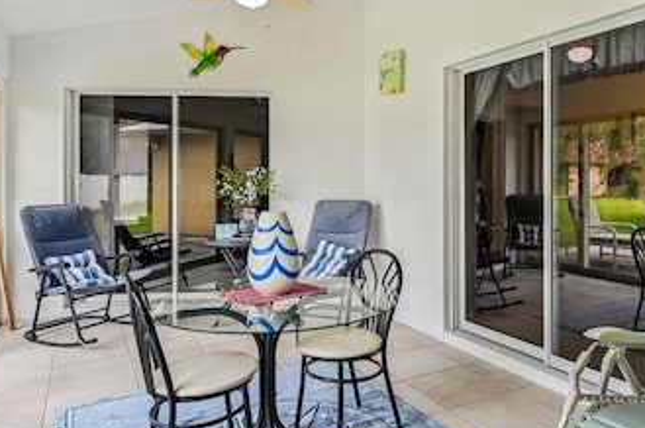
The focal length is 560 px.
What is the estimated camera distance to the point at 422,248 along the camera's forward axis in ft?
14.6

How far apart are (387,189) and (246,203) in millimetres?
1422

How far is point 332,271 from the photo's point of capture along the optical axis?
4460 mm

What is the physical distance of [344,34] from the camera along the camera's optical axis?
5.35 metres

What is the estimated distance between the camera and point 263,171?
551cm

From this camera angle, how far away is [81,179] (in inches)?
216

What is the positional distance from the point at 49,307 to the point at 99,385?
2.05 metres

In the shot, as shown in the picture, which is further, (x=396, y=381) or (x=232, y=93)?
(x=232, y=93)

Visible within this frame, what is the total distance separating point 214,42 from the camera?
17.6 feet

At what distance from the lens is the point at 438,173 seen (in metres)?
4.20

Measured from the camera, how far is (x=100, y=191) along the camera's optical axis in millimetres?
5581

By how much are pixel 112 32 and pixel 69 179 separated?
138 cm

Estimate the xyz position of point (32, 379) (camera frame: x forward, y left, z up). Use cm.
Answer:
(386, 174, -100)

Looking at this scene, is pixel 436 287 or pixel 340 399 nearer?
pixel 340 399

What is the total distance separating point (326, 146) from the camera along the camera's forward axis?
5429 mm

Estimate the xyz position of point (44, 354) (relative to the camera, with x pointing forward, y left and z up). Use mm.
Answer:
(4374, 1899, -964)

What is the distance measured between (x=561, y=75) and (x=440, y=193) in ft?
4.41

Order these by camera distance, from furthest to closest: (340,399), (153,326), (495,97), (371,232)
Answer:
(371,232)
(495,97)
(340,399)
(153,326)

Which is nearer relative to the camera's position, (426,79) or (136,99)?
(426,79)

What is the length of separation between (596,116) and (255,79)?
11.0 ft

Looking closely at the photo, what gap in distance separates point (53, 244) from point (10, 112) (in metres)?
1.25

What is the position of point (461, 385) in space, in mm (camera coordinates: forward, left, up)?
(3334, -850, -1023)

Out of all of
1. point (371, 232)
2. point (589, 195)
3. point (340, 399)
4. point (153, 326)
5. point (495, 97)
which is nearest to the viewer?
point (153, 326)
